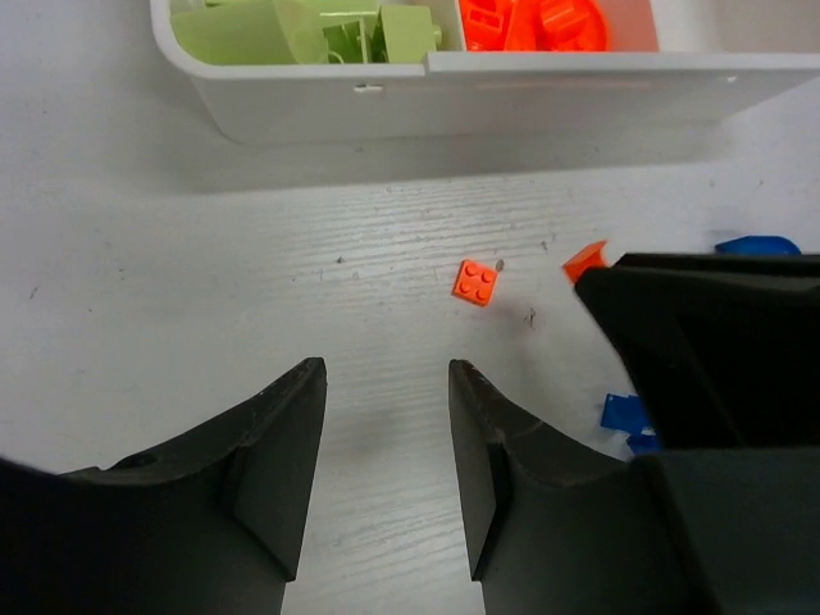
1. Where in the image do you see the white table, and how far from the camera (in millimetres)?
154,282, 187 mm
2. Where in the image can you see an orange two-by-two brick?
475,282
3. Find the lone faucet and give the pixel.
I'd need a view that shows the lone faucet, and this one doesn't.
